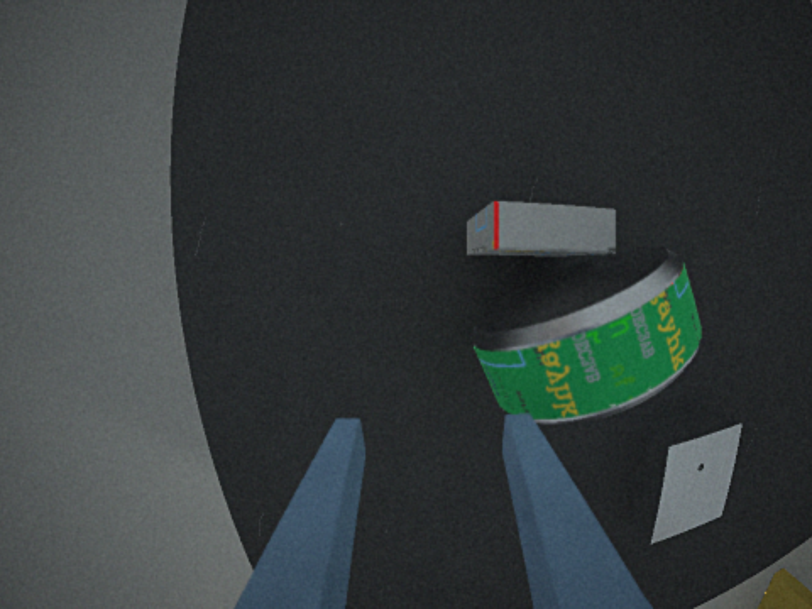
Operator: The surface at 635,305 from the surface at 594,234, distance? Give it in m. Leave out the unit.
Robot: 0.032
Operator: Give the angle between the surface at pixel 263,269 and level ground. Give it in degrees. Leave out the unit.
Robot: 0
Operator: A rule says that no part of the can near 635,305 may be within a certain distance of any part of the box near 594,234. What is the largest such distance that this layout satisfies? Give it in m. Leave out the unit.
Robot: 0.007
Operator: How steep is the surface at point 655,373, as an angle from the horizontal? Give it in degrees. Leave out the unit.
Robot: 0
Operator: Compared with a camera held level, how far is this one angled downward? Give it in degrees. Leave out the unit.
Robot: 84
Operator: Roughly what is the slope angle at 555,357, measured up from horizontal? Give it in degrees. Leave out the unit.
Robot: 35
